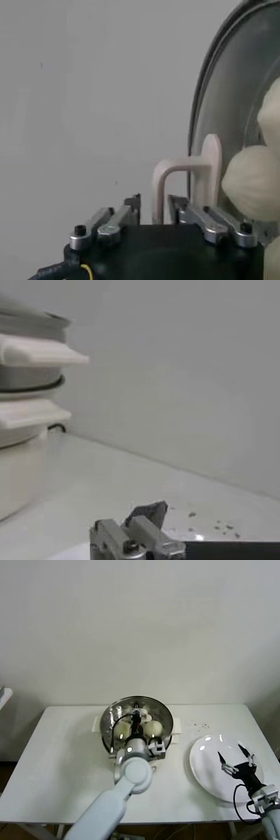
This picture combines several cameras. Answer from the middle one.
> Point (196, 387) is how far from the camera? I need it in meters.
0.604 m
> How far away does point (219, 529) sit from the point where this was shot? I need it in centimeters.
44.9 cm
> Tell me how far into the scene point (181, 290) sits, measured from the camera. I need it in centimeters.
58.9 cm
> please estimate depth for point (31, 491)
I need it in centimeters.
43.9 cm
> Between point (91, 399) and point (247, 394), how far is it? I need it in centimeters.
29.9 cm
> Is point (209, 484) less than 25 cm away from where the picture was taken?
no
